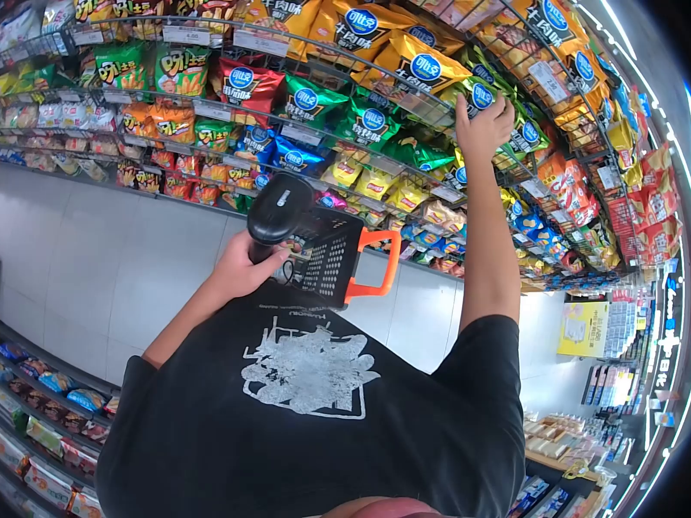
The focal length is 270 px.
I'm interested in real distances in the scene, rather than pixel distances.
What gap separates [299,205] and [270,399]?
231 millimetres

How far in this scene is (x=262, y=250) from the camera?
355 mm

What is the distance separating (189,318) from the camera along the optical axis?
1.121 feet

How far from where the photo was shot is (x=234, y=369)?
0.258 meters

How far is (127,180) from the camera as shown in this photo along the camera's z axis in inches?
38.04

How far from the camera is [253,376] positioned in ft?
0.835

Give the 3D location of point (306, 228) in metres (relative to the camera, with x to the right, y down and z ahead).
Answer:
(-0.207, -0.163, 1.404)

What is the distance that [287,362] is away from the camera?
0.306 metres

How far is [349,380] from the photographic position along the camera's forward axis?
288mm

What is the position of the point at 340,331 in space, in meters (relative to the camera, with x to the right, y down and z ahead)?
(-0.007, 0.113, 0.405)

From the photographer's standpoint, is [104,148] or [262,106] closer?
[262,106]

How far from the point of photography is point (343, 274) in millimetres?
1074

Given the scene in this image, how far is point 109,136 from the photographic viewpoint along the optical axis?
59.4 cm

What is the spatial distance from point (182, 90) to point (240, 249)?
488 mm

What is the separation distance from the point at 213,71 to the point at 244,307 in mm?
632

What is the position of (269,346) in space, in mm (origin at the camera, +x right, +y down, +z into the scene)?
(-97, 116, 325)

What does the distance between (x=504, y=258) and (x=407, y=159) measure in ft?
1.307

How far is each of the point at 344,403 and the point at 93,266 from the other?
165.6 cm

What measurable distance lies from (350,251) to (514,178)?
70.6 cm
